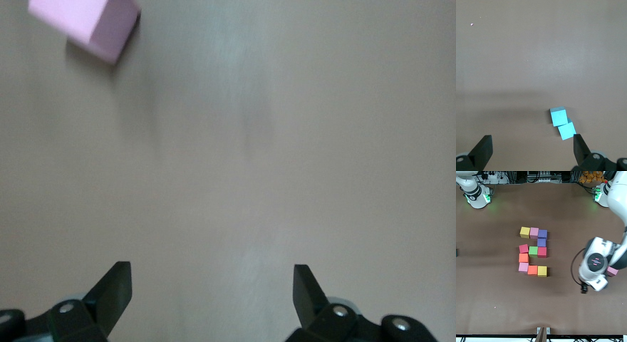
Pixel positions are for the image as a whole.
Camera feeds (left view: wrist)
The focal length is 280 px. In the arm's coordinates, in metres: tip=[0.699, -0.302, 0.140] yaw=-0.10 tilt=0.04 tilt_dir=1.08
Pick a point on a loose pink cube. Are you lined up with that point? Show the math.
Loose pink cube: at (86, 24)
Going straight down, the gripper lands at: (219, 223)
Offset right in the picture ≈ -0.112 m
Offset up in the picture ≈ 0.191 m
Picture right, in the arm's axes = (cos(yaw), sin(yaw)) = (cos(-0.10), sin(-0.10)) = (0.995, -0.100)
Picture up, in the arm's axes = (-sin(yaw), cos(yaw)) = (0.100, 0.995)
Move = offset right × picture right + offset up × picture up = -0.112 × (0.995, -0.100) + 0.191 × (0.100, 0.995) = (-0.092, 0.201) m
New position = tip + move = (0.699, -0.302) + (-0.092, 0.201) = (0.607, -0.101) m
Length of the move = √((-0.092)² + 0.201²) = 0.221 m
Lined up (within 0.02 m)? 0.221 ≥ 0.02, so no
